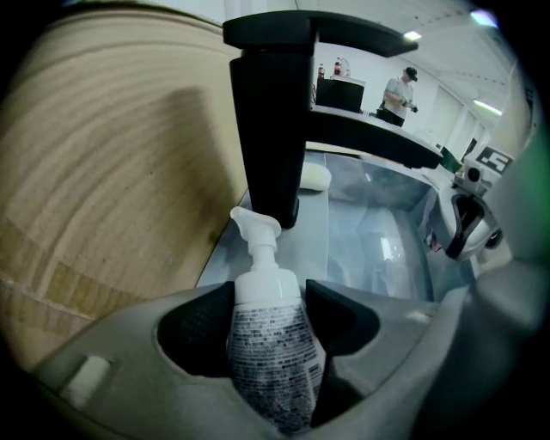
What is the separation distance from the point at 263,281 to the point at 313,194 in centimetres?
14.5

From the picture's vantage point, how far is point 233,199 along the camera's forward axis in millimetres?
158

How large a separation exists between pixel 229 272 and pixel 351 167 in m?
0.34

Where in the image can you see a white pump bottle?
(270, 344)

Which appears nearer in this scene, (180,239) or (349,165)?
(180,239)

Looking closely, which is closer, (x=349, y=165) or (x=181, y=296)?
(x=181, y=296)

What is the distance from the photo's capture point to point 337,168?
287 mm

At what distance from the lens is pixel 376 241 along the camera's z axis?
0.27 m

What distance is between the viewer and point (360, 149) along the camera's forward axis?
0.07 metres

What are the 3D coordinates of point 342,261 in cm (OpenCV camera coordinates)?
(14.5, 9.0, 24.9)

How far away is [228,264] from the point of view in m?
0.12

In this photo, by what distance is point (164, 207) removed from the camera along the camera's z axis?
6.8 centimetres

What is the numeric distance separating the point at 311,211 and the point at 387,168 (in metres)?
0.27

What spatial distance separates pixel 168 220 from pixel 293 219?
114 millimetres

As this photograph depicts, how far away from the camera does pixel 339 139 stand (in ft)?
0.21

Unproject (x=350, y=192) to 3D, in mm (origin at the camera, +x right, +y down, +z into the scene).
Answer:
(214, -77, 328)

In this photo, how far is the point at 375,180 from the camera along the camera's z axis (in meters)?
0.28

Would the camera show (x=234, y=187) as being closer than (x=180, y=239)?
No
